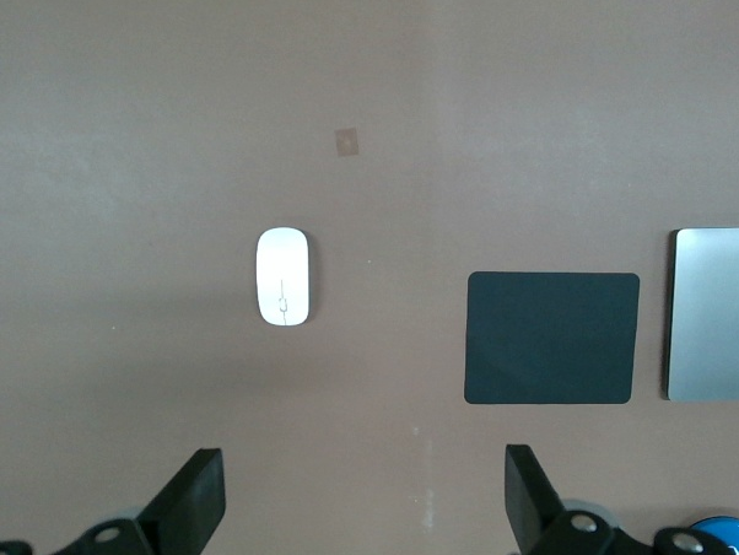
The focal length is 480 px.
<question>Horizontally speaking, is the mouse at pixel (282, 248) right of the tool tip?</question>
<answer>no</answer>
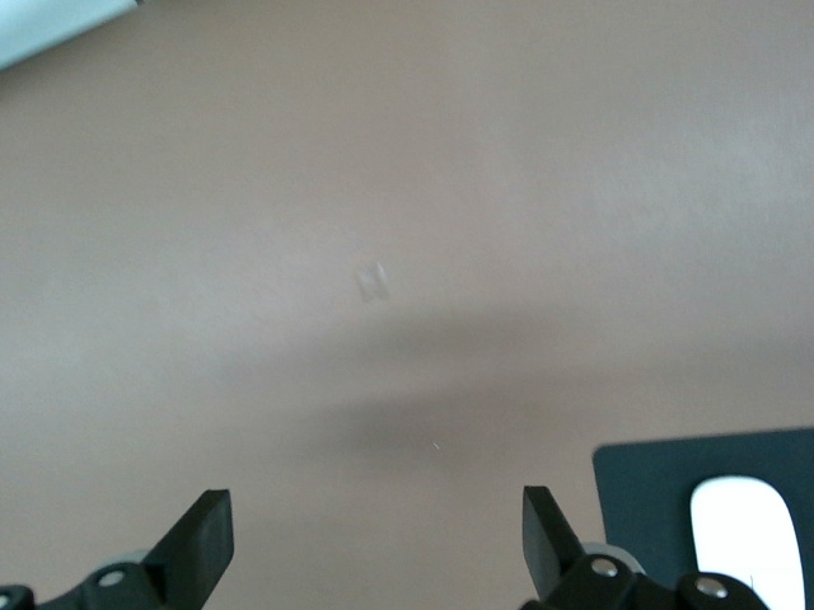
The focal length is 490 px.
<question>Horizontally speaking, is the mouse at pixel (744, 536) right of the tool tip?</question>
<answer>yes</answer>
